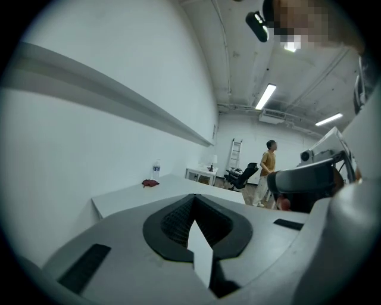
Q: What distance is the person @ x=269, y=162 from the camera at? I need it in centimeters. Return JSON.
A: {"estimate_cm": 156.3}
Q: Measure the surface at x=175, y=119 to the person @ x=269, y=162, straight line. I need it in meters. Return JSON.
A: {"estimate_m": 2.037}
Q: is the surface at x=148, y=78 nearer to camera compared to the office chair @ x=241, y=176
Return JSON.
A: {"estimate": true}
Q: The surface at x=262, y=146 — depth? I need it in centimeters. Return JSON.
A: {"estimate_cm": 311.5}
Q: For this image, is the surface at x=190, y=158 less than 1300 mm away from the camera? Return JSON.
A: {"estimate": false}
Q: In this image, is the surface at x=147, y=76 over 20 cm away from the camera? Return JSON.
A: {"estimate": true}
